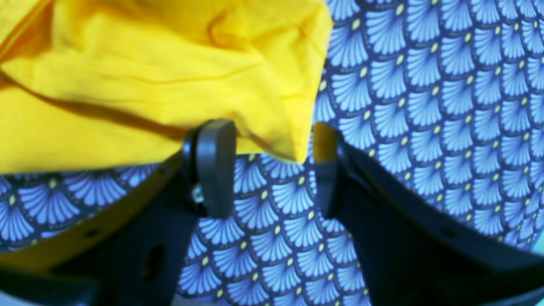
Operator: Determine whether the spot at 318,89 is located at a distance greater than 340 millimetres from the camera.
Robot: No.
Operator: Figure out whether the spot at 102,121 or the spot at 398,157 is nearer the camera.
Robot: The spot at 102,121.
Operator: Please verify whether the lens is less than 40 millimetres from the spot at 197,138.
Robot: No.
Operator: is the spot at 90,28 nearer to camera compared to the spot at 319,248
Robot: Yes.
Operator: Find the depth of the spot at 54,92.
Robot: 116 millimetres.
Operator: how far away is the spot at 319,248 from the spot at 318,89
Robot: 118 millimetres.
